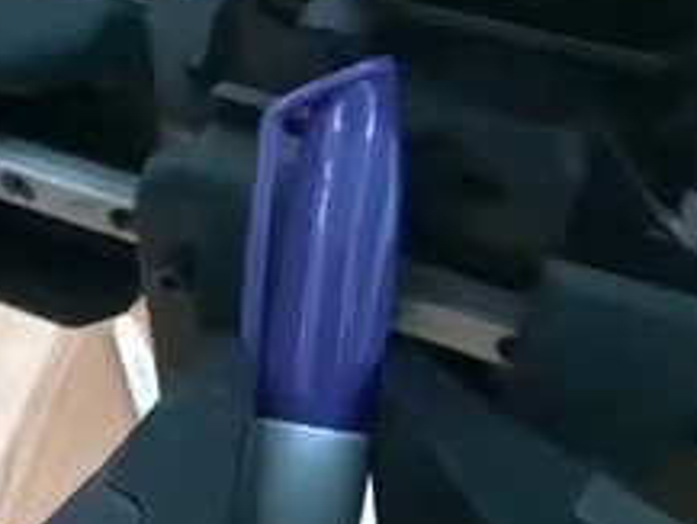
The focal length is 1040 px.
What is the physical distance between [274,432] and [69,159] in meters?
0.07

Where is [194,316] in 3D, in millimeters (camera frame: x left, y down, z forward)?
(20, 7, 133)

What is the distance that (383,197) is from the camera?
0.11m

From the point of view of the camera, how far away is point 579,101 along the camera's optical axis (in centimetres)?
13.2

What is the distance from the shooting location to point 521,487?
7.6cm

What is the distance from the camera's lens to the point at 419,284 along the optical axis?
0.14 metres

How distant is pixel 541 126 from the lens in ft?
0.42

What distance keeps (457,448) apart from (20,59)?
8.7 cm

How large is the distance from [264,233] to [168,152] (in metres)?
0.03

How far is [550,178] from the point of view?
12.8 centimetres

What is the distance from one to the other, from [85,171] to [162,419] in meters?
0.07

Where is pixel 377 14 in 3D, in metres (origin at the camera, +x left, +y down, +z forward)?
(-0.003, -0.032, 0.135)

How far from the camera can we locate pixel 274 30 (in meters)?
0.14

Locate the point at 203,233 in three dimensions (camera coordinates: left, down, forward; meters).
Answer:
(0.018, -0.004, 0.128)

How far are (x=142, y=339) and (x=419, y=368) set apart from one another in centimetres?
32.5

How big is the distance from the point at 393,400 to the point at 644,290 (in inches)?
1.58

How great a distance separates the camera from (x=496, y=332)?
13.4 cm

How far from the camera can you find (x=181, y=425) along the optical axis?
84 millimetres
